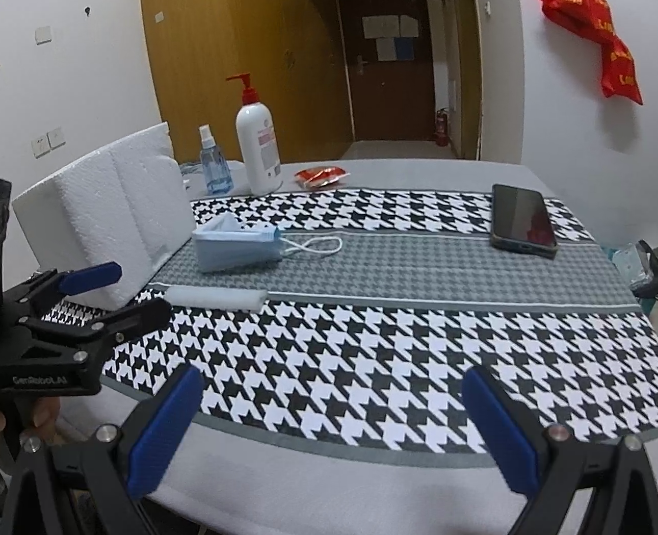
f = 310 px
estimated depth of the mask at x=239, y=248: 29.5 centimeters
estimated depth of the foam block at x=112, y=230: 26.4 centimeters
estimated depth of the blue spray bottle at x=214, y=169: 51.0 centimeters
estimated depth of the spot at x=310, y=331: 23.3 centimeters
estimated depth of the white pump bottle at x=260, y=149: 44.4 centimeters
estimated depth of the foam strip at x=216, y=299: 27.0 centimeters
